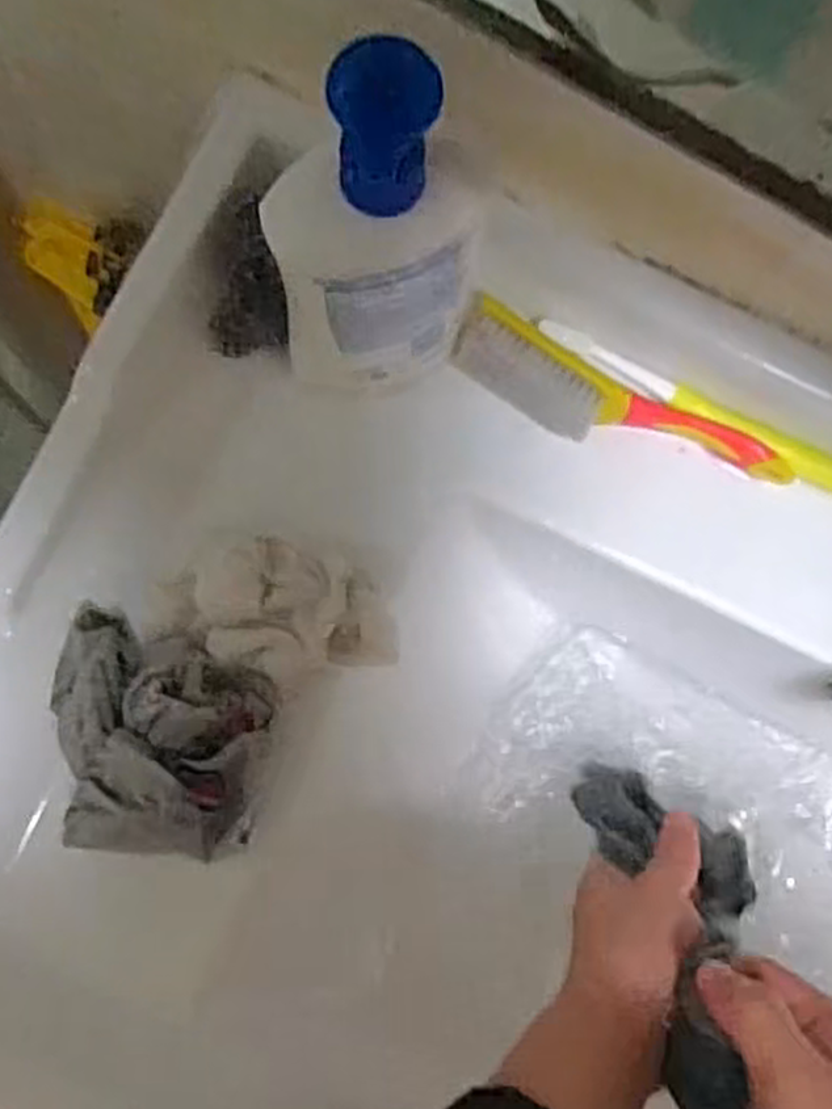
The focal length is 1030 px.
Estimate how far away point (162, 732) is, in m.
0.424
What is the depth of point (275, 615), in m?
0.444
